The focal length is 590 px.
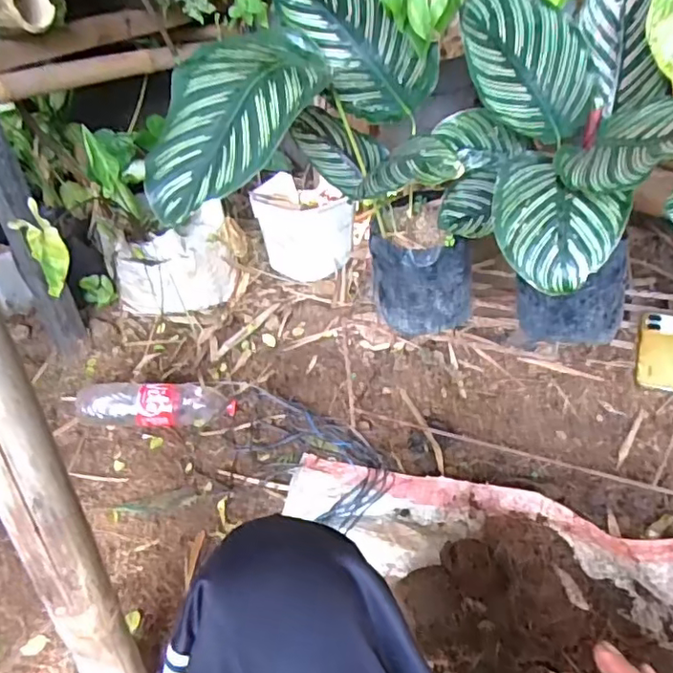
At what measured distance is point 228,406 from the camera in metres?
1.246

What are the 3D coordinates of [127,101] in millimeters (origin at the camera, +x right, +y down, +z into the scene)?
(-648, -728, 1820)

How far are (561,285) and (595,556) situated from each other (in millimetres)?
467

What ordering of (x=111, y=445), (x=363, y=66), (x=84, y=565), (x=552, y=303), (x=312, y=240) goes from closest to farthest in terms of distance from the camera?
1. (x=84, y=565)
2. (x=363, y=66)
3. (x=552, y=303)
4. (x=111, y=445)
5. (x=312, y=240)

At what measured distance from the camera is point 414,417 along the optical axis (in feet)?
3.827

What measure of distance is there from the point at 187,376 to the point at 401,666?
111.9 cm

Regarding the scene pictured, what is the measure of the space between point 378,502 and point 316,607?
66.0 cm

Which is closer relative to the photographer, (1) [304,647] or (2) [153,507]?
(1) [304,647]

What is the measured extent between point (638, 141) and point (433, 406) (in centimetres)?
70.3

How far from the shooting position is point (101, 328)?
1529mm

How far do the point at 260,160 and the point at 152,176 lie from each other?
125mm

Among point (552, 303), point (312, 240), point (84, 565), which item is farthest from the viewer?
point (312, 240)

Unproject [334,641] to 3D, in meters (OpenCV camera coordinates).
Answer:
(-0.001, 0.171, 0.328)

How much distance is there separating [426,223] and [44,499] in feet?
2.031

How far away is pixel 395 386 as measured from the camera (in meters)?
1.242

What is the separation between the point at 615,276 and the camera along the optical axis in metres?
0.785

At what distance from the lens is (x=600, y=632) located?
73.7cm

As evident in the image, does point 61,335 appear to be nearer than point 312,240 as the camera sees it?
Yes

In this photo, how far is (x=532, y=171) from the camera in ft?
2.199

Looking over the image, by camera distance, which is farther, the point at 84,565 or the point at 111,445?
the point at 111,445

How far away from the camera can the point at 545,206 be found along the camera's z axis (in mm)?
633

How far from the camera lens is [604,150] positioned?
62.6cm

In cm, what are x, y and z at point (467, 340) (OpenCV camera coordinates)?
(29.7, 1.0, 132.6)
